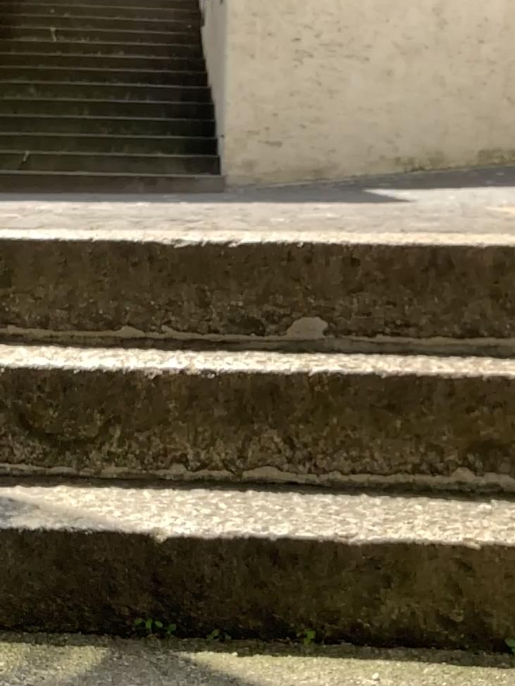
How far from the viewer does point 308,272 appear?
1.96m

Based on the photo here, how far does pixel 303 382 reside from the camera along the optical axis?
1729 millimetres

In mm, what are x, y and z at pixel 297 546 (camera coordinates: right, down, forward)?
(53, 264, 1470)

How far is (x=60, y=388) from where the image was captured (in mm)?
1767

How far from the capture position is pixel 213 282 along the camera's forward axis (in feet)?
6.50

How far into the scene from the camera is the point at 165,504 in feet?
5.23

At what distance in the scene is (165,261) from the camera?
199 cm

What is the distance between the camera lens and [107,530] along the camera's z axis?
1.49 m

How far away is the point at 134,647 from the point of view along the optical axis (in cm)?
145

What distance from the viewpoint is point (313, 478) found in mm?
1716
